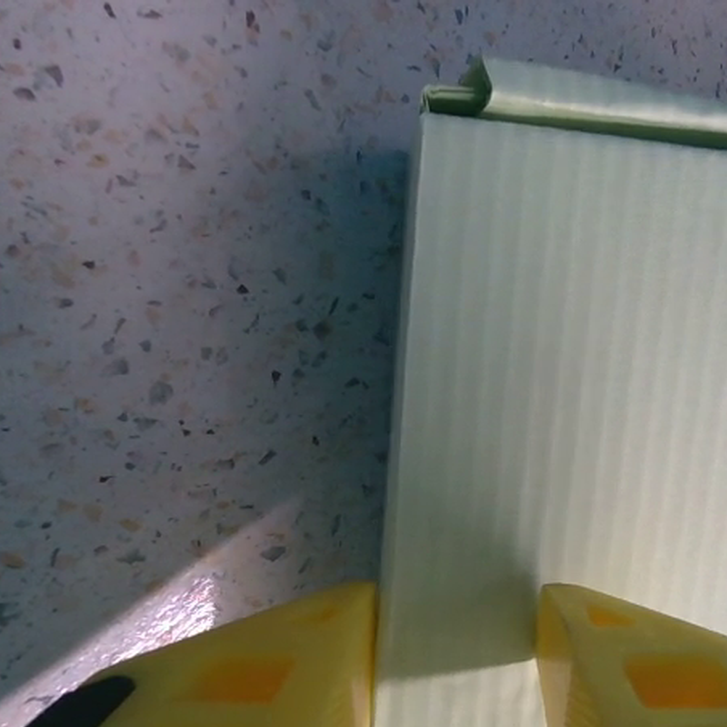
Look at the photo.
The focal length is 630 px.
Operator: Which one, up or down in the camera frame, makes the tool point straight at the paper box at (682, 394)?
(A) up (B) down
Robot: A
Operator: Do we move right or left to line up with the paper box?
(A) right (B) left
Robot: A
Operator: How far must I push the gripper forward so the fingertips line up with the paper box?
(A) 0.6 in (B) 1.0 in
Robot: A
